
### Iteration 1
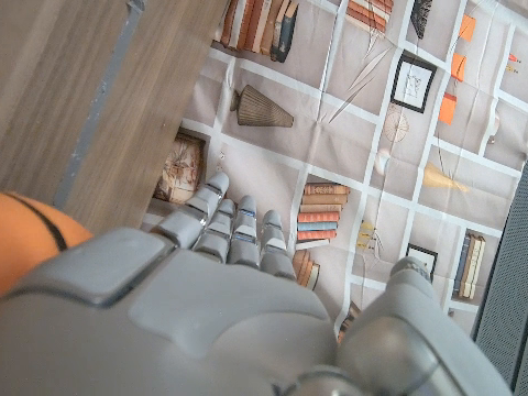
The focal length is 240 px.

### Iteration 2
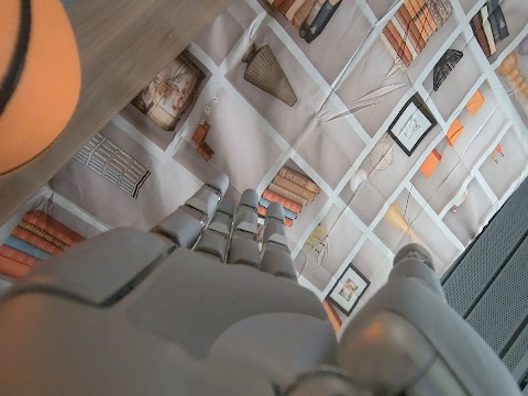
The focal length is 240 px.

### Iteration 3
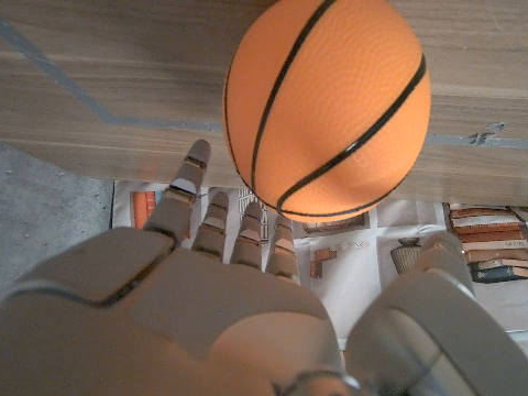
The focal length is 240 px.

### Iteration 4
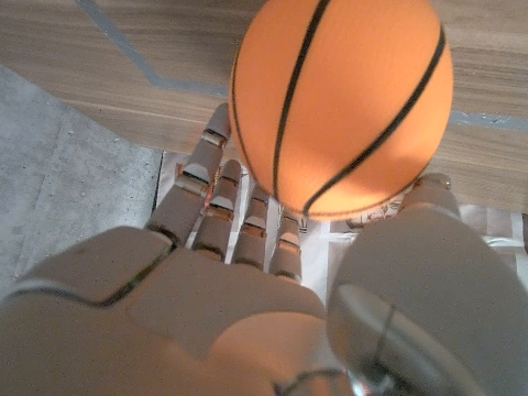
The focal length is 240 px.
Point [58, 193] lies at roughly 43.6 cm from the camera.
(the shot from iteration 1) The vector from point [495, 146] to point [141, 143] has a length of 82.0 cm.
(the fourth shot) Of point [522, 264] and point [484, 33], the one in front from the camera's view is point [484, 33].
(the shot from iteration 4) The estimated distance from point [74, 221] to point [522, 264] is 78.7 cm.
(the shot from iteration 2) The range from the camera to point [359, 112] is 56.2 cm.
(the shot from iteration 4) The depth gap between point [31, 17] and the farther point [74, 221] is 23.5 cm.
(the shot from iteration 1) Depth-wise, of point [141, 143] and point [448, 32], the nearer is point [141, 143].
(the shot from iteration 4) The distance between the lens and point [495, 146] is 23.9 cm.
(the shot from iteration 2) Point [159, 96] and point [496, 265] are 158.5 cm apart.
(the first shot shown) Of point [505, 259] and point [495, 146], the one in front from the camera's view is point [495, 146].
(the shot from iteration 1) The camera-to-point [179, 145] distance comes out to 51.0 cm.
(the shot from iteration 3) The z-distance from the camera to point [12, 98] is 27.5 cm.
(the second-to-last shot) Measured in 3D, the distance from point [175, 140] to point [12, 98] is 15.8 cm.
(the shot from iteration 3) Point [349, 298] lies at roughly 47.8 cm from the camera.
